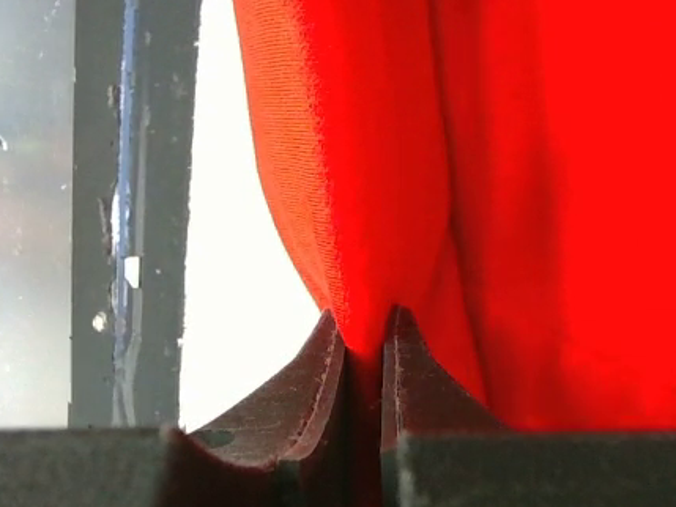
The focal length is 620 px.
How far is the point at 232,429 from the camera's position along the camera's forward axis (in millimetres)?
82

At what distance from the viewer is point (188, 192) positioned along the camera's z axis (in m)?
0.284

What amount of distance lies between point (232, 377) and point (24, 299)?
258mm

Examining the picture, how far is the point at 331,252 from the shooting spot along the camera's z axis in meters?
0.123

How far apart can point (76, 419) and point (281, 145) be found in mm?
333

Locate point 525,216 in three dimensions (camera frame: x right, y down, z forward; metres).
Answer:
(0.048, -0.009, 0.154)

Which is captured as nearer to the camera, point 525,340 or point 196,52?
point 525,340

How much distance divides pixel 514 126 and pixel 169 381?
0.226 meters

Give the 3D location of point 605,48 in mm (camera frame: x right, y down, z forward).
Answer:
(61, -47, 136)

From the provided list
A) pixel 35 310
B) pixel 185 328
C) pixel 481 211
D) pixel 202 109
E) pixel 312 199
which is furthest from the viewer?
pixel 35 310

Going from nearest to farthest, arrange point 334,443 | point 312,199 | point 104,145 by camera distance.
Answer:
point 334,443, point 312,199, point 104,145

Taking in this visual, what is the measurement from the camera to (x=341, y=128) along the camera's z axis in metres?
0.124

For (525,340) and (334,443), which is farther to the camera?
(525,340)

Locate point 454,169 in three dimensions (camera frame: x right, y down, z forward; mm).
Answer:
(31, -22, 160)

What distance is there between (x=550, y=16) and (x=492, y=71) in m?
0.019

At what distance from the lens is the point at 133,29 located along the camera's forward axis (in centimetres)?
30.8

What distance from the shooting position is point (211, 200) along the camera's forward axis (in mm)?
270

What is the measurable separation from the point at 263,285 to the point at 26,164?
26.8cm

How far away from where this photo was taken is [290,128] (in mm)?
128

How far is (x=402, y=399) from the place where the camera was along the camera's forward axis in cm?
9.1

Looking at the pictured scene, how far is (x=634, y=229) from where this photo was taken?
0.139 meters

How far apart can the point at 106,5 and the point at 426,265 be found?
0.855 ft
